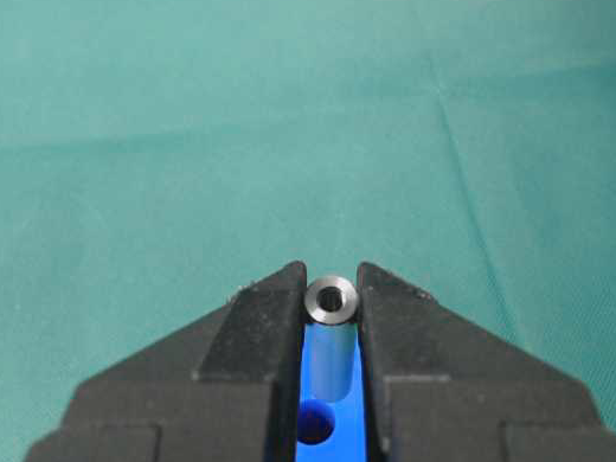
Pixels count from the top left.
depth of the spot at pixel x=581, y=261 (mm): 294
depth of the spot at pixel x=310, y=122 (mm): 339
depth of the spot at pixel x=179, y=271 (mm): 300
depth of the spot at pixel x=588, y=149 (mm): 324
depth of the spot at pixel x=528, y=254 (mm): 297
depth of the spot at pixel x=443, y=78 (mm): 350
